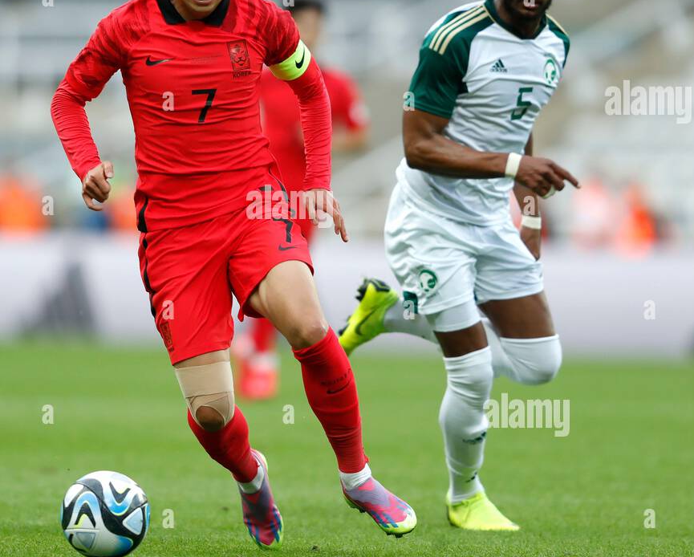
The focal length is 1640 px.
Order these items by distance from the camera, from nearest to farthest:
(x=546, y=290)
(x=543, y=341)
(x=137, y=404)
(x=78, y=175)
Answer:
(x=78, y=175) < (x=543, y=341) < (x=137, y=404) < (x=546, y=290)

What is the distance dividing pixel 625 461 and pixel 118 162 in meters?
16.8

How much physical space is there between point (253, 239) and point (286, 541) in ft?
4.18

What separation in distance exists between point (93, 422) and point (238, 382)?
2.51 m

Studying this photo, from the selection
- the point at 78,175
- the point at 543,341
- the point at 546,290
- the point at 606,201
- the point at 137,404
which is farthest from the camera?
the point at 606,201

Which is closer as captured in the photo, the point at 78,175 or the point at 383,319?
the point at 78,175

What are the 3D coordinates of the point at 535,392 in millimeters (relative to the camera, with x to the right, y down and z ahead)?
(1564, 948, 13672)

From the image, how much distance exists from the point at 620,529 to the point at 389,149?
59.4 feet

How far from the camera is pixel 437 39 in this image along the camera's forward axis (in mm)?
7045

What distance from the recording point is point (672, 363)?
17419mm

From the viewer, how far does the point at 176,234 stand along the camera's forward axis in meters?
6.40

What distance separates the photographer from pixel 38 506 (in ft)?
24.9

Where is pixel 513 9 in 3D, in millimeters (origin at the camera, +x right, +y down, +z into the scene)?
(718, -1164, 7085)

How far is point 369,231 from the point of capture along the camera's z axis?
2294cm

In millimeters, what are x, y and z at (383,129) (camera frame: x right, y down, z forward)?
(577, -2380, 26164)

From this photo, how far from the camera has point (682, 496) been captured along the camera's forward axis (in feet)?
27.5

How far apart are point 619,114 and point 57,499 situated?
19072mm

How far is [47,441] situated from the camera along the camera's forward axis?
10401mm

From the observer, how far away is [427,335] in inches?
302

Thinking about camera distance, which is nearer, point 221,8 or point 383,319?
point 221,8

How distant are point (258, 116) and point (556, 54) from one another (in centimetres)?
150

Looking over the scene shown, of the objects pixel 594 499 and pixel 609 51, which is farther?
pixel 609 51

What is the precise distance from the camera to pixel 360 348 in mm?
19774
